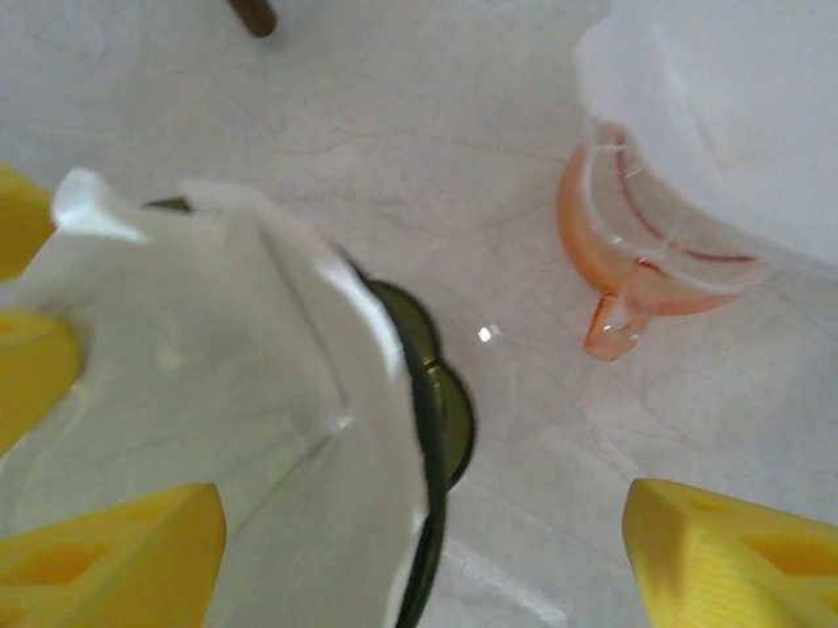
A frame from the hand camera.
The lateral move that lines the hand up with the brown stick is 8.6 cm to the left.
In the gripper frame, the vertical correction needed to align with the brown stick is 9.0 cm up.
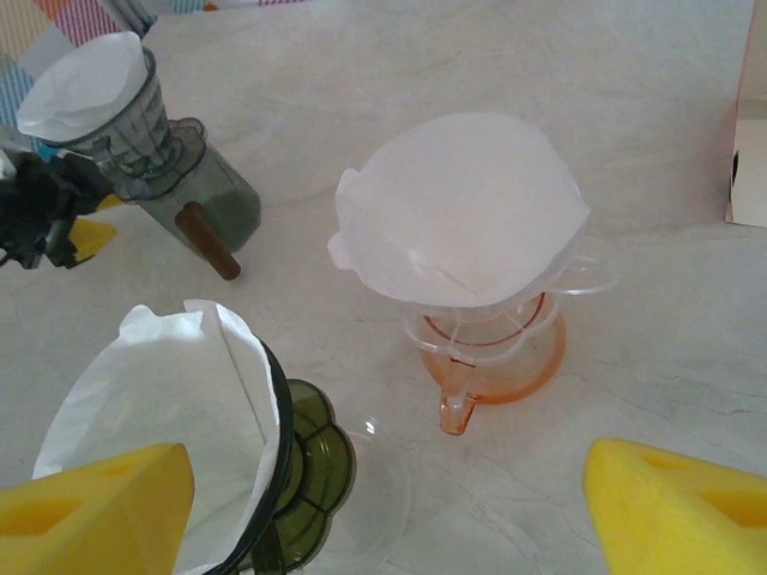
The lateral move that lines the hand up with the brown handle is 15.6 cm to the left.
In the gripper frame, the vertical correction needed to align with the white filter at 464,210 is 0.5 cm up.
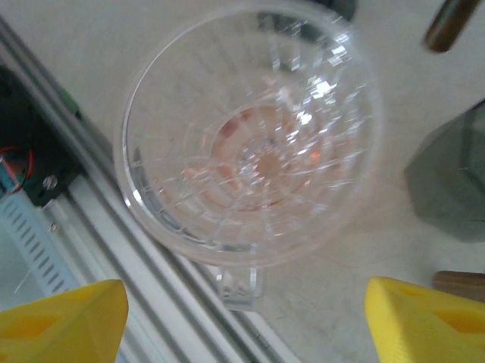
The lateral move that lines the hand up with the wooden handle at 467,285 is 13.2 cm to the right.
